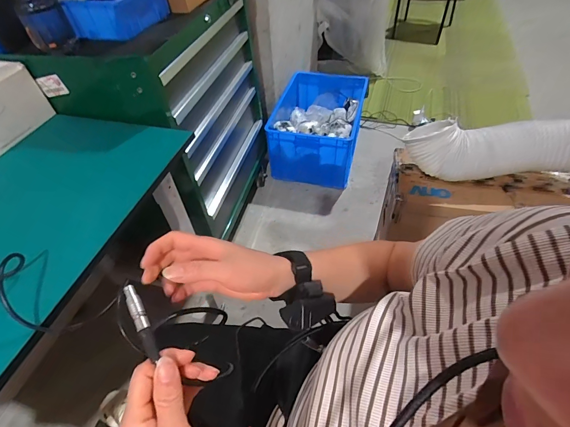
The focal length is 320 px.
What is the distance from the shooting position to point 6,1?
0.70m

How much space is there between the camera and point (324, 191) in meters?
1.65

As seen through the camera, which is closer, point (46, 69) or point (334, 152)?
point (46, 69)

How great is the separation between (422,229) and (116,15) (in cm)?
95.4

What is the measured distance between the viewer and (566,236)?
220 millimetres

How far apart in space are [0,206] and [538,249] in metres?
0.82

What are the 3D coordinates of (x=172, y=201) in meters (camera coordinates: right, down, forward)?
(-0.277, -0.029, 0.793)

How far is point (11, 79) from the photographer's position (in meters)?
0.71

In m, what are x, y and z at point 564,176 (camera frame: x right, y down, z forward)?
(0.796, -0.105, 0.918)

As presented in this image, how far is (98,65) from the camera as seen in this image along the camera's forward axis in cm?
71.0

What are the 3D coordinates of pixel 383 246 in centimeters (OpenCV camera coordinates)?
(13.8, 4.6, 45.0)

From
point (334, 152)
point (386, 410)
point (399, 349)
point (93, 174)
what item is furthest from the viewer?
point (334, 152)

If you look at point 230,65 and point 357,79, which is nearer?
point 230,65

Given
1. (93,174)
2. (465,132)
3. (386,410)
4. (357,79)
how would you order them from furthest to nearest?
(357,79)
(465,132)
(93,174)
(386,410)

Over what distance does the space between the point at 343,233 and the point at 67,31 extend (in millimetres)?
1176

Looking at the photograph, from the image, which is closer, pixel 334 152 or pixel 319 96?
pixel 334 152

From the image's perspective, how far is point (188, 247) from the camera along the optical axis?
35.3 centimetres

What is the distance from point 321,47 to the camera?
227.2 centimetres

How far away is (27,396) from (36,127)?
94.7 centimetres

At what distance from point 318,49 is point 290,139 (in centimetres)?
113.0

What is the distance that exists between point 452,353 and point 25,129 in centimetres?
94.1

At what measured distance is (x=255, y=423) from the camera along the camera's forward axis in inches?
16.90

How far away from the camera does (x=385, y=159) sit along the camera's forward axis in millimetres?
1794
